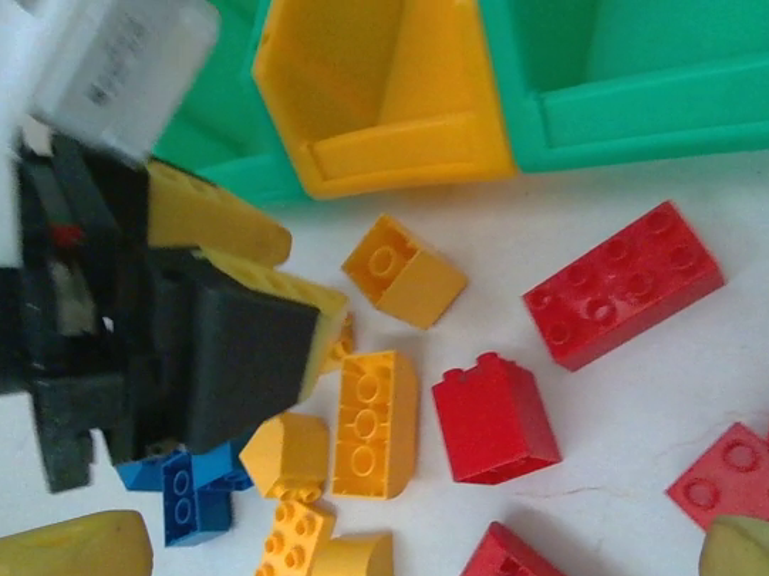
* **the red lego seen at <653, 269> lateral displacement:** Right: 7.8 cm.
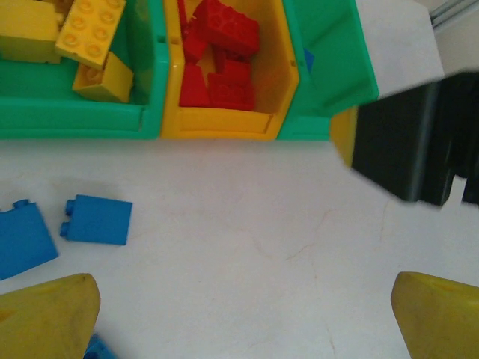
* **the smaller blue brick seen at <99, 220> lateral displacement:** Left: 10.1 cm.
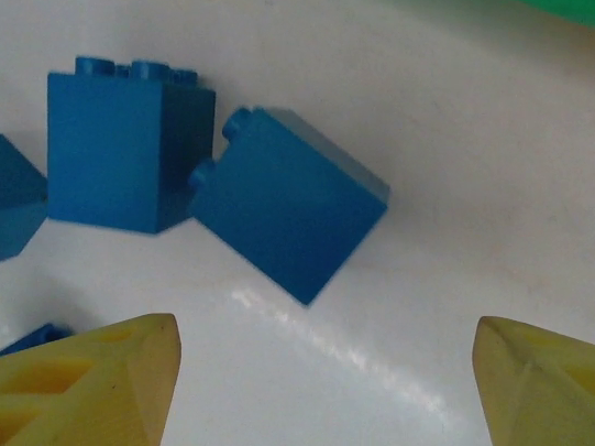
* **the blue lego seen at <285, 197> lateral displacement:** Left: 1.0 cm.
